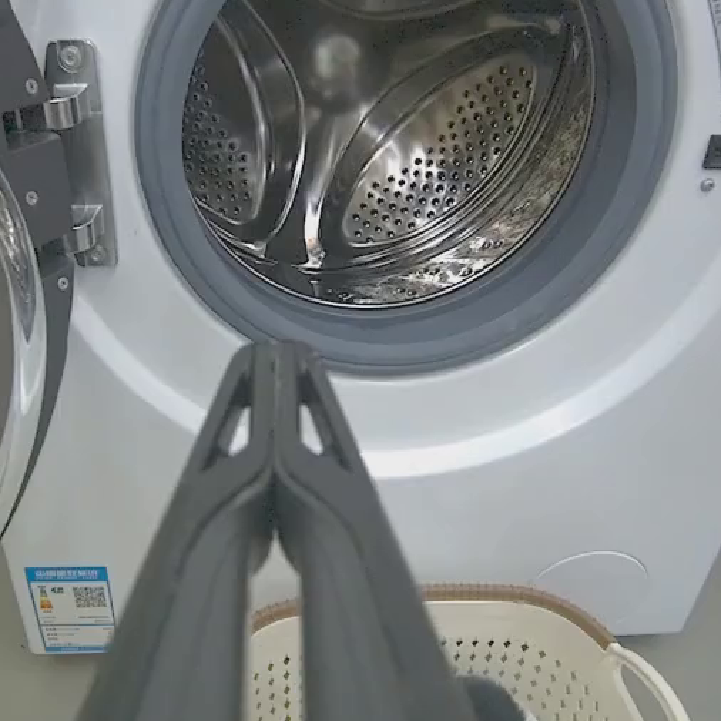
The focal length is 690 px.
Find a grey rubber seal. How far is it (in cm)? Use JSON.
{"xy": [439, 334], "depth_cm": 51.1}
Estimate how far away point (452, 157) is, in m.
0.82
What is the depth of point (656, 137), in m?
0.44
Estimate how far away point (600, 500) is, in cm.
55.7
